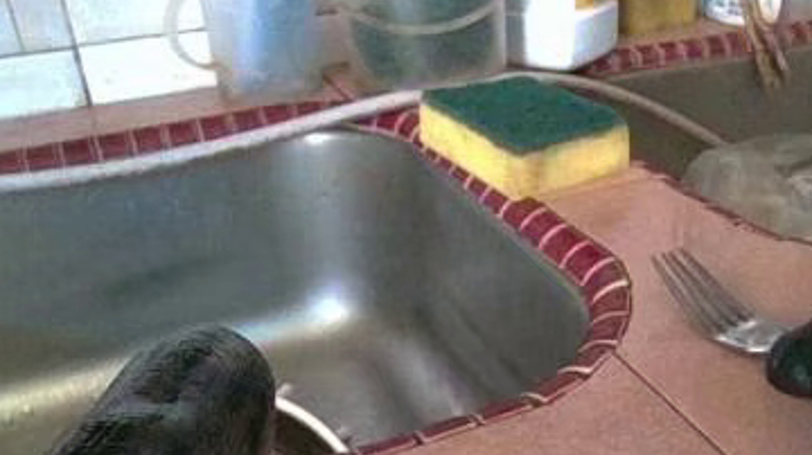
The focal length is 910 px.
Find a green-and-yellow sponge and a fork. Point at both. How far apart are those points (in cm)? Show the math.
Green-and-yellow sponge: pixel (526, 136), depth ≈ 42.9 cm
Fork: pixel (707, 305), depth ≈ 33.4 cm
Offset in the image plane ≈ 10.2 cm
Depth offset = 42.9 − 33.4 = 9.5 cm
Distance = √(offset in the image plane² + depth offset²) = √(10.2² + 9.5²) = 13.9 cm
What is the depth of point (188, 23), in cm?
56.8
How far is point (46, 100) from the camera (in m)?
0.56
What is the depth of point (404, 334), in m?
0.56
